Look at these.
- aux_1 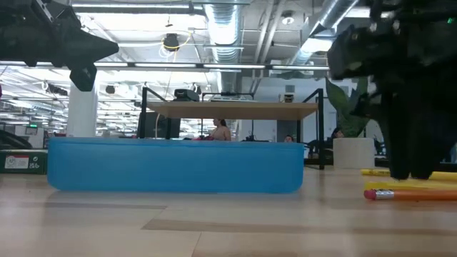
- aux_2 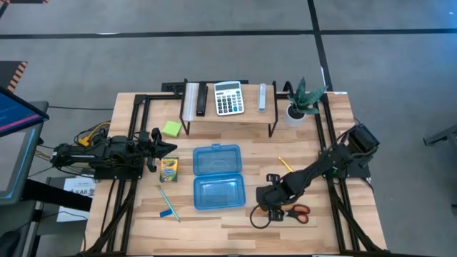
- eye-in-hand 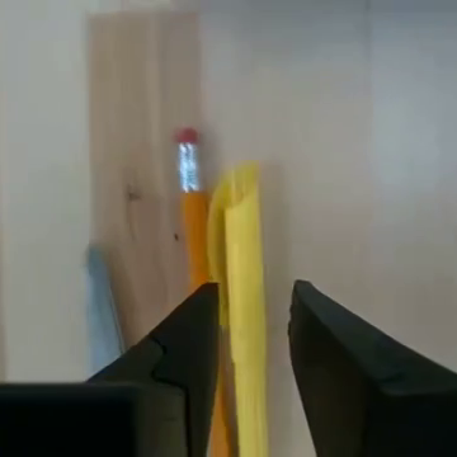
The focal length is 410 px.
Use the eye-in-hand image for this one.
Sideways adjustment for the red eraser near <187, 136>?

Left by 1.9 cm

